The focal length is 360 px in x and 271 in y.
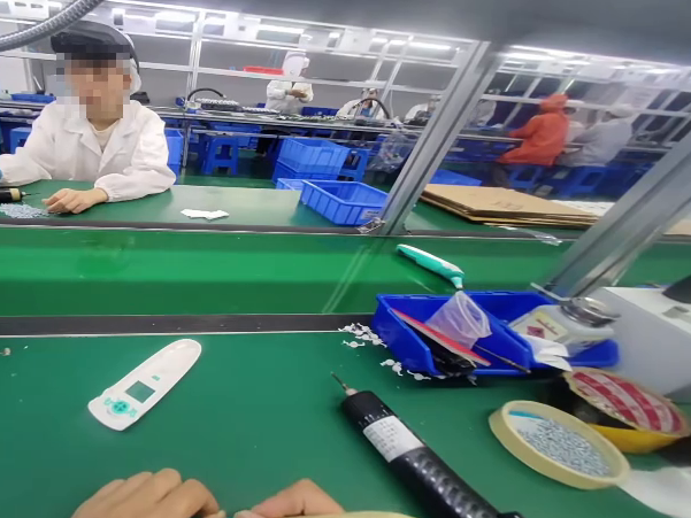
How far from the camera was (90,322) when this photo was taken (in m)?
0.335

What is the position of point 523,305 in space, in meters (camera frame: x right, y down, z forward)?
(0.205, 0.078, 0.595)

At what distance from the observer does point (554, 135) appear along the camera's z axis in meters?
4.759

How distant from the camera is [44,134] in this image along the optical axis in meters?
0.717

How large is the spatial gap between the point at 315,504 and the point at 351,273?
2.451 feet

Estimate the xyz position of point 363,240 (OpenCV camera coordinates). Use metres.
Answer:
(0.035, -0.054, 0.887)

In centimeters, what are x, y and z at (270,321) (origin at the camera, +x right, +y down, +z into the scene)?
(-8.7, 10.5, 45.1)

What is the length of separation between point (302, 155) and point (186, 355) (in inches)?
118.93

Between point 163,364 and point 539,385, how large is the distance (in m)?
0.393

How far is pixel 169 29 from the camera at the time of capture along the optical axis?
2915 mm

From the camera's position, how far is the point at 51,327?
30.9 centimetres

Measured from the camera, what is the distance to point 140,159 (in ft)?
2.633

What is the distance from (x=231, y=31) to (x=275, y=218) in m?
2.928

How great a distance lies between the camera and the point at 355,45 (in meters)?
3.433

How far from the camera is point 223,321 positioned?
41.9 centimetres

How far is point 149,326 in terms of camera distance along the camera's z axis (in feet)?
1.187
